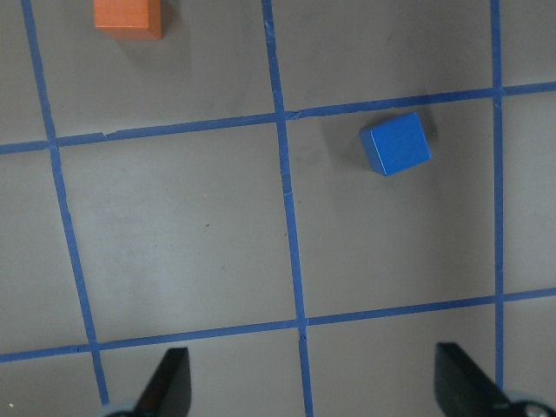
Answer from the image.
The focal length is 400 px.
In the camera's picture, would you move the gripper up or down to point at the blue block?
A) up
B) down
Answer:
A
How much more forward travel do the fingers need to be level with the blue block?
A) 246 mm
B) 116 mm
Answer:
A
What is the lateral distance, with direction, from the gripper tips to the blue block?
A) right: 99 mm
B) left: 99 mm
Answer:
A
